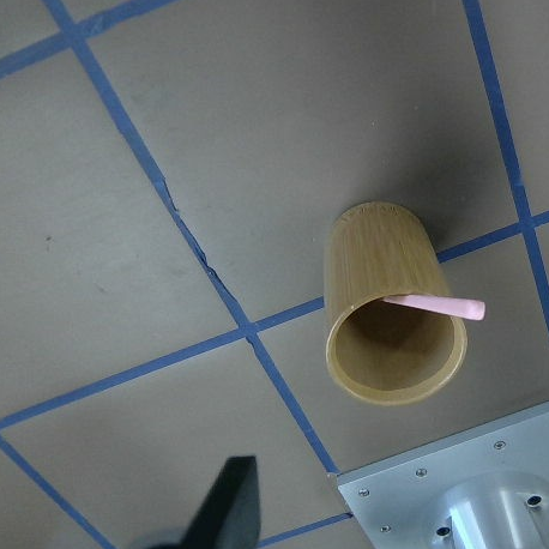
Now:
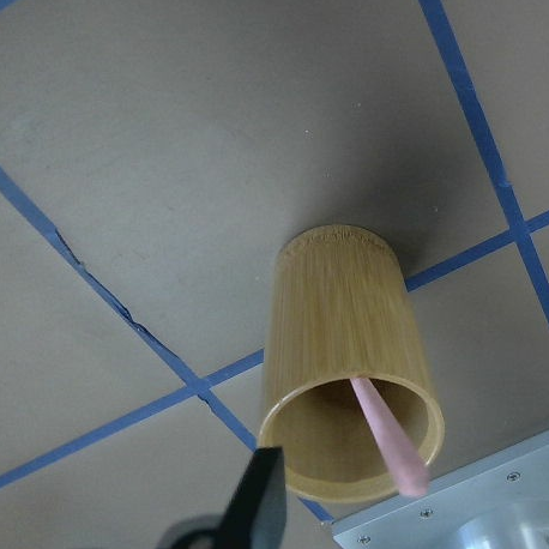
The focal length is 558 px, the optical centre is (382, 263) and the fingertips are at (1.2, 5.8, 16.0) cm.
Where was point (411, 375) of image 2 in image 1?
[449, 302]
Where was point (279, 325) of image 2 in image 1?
[343, 265]
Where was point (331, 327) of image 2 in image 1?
[388, 262]
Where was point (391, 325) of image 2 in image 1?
[431, 269]
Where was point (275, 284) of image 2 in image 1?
[332, 241]
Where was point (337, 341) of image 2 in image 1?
[394, 270]
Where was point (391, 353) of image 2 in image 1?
[434, 283]
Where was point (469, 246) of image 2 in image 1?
[485, 232]
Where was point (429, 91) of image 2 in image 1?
[470, 104]
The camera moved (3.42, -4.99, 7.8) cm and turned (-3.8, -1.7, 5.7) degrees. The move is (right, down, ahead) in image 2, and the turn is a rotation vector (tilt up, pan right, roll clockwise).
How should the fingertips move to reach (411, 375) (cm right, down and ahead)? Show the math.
Match in image 1: (449, 302)
Lens distortion: small
With the camera's turn undone = (449, 302) rotated by (3.8, 1.7, -5.7) degrees = (467, 257)
Disparity in y = 257 - 375 = -118 px
Pixels from centre = 257 - 263 = -6 px
Depth = (focal length · move down - pixels from centre · move ahead) / disparity = (558 · (-4.99) - (-6) · 7.8) / (-118) = (-2784.42 - (-46.8)) / (-118) = -2737.62 / (-118) = 23.2 cm
Right of the camera = (x - centre x) · depth / focal length = (411 - 382) · 23.2 / 558 = 1.2 cm
Down from the camera = (y - centre y) · depth / focal length = (375 - 263) · 23.2 / 558 = 4.7 cm
Offset = (right, down, depth) - fingertips = (1.2, 4.7, 23.2) - (1.2, 5.8, 16.0) = (0.0, -1.1, 7.2) cm
Between the fingers? no
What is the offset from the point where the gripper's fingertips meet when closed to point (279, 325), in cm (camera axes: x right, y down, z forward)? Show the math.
Match in image 1: (343, 265)
Lens distortion: small
With the camera's turn undone = (343, 265) rotated by (3.8, 1.7, -5.7) degrees = (358, 231)
Disparity in y = 231 - 325 = -94 px
Pixels from centre = 231 - 263 = -32 px
Depth = (focal length · move down - pixels from centre · move ahead) / disparity = (558 · (-4.99) - (-32) · 7.8) / (-94) = (-2784.42 - (-249.6)) / (-94) = -2534.82 / (-94) = 27.0 cm
Right of the camera = (x - centre x) · depth / focal length = (279 - 382) · 27.0 / 558 = -5.0 cm
Down from the camera = (y - centre y) · depth / focal length = (325 - 263) · 27.0 / 558 = 3.0 cm
Offset = (right, down, depth) - fingertips = (-5.0, 3.0, 27.0) - (1.2, 5.8, 16.0) = (-6.2, -2.8, 11.0) cm
Between the fingers? no
